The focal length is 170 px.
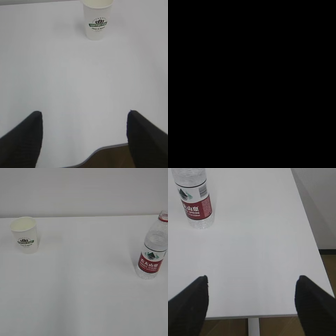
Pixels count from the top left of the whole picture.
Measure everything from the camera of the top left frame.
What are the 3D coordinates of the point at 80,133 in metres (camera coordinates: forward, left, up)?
(0.364, 0.008, -0.104)

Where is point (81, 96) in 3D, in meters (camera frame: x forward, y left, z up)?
(0.419, 0.006, -0.031)

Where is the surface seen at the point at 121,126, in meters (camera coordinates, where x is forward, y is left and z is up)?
(0.375, -0.081, -0.092)

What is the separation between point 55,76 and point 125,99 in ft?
0.62

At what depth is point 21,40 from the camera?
537 mm

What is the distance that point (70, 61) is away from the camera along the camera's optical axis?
19.24 inches

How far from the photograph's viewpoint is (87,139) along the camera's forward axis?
14.11 inches

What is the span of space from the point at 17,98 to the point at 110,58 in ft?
0.90

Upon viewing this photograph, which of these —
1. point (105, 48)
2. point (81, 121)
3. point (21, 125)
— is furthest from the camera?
point (105, 48)

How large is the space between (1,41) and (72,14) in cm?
26.4

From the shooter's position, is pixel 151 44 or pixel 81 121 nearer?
pixel 81 121

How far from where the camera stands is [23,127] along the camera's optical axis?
0.307 feet

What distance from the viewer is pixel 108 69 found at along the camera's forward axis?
1.555 ft

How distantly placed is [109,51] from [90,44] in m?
0.06

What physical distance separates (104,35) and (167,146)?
51.6 centimetres

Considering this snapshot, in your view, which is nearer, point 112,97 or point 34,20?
point 112,97

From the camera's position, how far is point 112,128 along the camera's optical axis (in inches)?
14.70

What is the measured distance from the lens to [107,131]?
1.211ft

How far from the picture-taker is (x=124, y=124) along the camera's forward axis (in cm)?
37.8

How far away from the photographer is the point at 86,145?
1.154ft

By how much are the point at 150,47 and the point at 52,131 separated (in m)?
0.38

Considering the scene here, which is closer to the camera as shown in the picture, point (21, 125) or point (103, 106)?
point (21, 125)

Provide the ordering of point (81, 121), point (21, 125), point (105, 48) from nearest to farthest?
point (21, 125) → point (81, 121) → point (105, 48)
